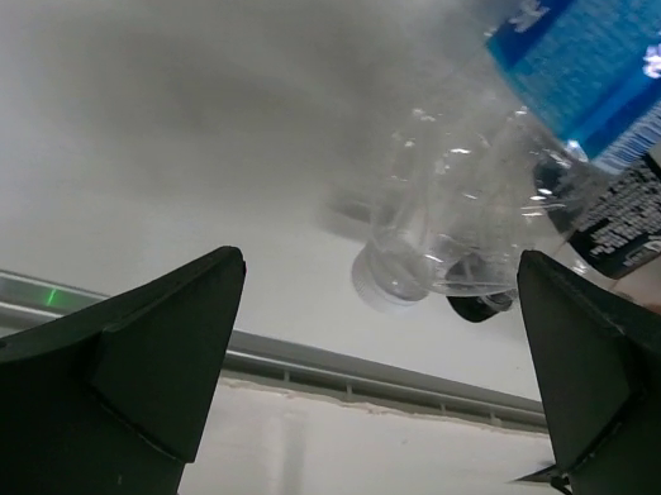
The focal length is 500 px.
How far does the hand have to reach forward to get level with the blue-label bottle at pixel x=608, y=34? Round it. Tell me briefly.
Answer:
Looks like 3cm.
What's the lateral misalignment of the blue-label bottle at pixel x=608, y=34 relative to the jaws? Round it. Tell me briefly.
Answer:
Approximately 6cm right.
